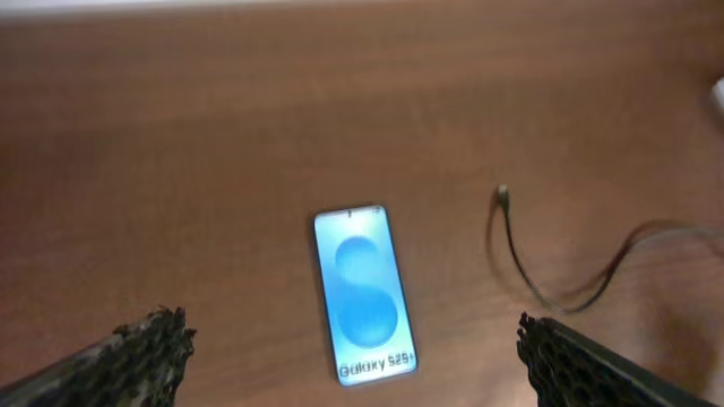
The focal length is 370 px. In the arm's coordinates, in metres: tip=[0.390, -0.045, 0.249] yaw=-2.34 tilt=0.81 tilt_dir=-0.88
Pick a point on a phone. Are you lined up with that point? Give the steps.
Phone: at (373, 345)
Going straight down, the gripper lands at: (327, 337)
Gap right in the picture ≈ 0.042 m
Gap up in the picture ≈ -0.007 m
Picture right, in the arm's axes = (cos(yaw), sin(yaw)) = (cos(-2.34), sin(-2.34)) = (-0.696, -0.718)
Picture up, in the arm's axes = (-sin(yaw), cos(yaw)) = (0.718, -0.696)
Move = gap right · picture right + gap up · picture up = 0.042 · (-0.696, -0.718) + (-0.007) · (0.718, -0.696) = (-0.034, -0.025) m
Goal = tip + move = (0.390, -0.045) + (-0.034, -0.025) = (0.356, -0.070) m
Length of the move = √((-0.034)² + (-0.025)²) = 0.042 m
Lined up (within 0.02 m)? 0.042 ≥ 0.02, so no
